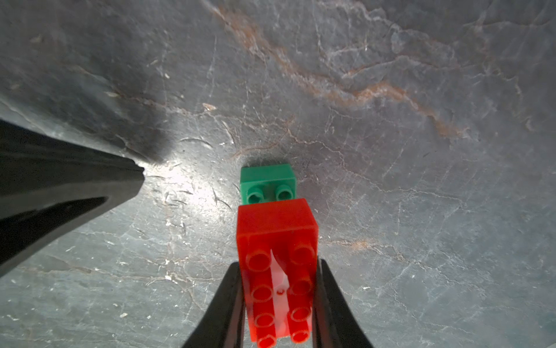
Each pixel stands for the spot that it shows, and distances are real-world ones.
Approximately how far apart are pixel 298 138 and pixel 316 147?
0.042ft

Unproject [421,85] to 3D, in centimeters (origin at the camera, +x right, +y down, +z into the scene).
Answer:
(8.6, -4.5, 11.4)

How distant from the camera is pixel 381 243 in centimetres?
16.3

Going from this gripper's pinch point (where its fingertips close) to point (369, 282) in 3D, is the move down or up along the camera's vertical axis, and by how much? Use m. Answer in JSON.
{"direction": "down", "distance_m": 0.048}

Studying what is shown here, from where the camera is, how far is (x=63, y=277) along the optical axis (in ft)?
0.445

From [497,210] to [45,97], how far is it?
31.6cm

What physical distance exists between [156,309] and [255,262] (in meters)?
0.146

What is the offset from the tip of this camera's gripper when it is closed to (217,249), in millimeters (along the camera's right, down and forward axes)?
(-47, 4, 49)

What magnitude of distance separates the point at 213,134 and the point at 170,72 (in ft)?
0.112

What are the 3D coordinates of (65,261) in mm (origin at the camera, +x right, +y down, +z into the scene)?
(-141, 58, 131)

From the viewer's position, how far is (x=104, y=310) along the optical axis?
15.3 centimetres

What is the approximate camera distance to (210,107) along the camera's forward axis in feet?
0.342

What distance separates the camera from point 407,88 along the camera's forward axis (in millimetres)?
114

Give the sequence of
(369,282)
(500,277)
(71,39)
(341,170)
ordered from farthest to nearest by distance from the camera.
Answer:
(500,277), (369,282), (341,170), (71,39)

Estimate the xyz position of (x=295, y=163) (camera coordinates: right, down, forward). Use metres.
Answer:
(0.014, -0.003, 0.124)

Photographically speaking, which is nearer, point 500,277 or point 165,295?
point 165,295

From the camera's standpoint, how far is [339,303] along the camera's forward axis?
0.062m

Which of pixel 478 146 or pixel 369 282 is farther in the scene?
pixel 369 282

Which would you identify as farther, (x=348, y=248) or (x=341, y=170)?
(x=348, y=248)

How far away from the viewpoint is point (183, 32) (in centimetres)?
9.0

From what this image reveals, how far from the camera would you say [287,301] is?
3.28 inches

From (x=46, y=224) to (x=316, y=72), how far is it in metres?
0.134

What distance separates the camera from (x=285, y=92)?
0.348ft

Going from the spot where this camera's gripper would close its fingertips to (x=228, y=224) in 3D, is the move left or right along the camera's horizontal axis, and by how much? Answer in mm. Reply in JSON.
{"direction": "left", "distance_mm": 37}

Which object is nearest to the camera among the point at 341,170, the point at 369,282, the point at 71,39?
the point at 71,39

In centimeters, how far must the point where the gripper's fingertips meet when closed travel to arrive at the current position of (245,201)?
4.3

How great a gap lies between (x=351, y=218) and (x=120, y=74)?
0.536 ft
